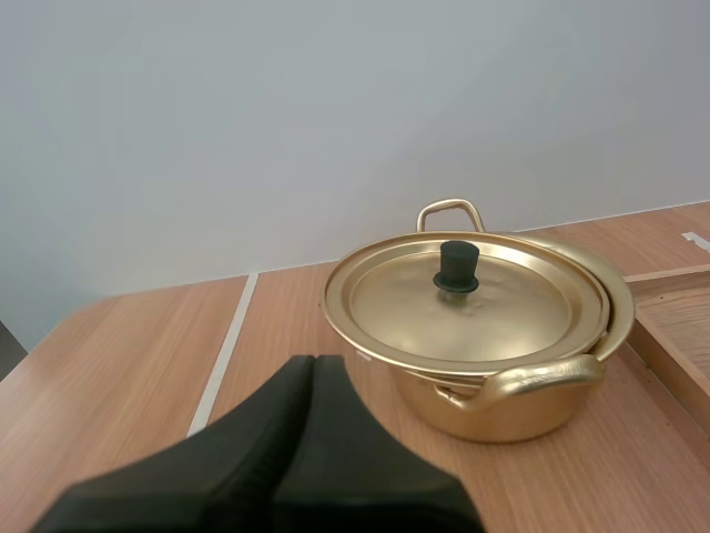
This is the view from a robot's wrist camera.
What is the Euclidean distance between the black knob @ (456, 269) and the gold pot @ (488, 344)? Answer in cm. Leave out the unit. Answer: 5.1
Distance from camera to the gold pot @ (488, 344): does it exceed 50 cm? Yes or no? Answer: No.
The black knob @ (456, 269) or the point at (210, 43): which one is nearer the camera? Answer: black knob @ (456, 269)
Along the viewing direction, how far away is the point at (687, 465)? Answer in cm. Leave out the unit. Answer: 22.7
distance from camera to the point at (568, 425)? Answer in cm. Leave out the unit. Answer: 26.0
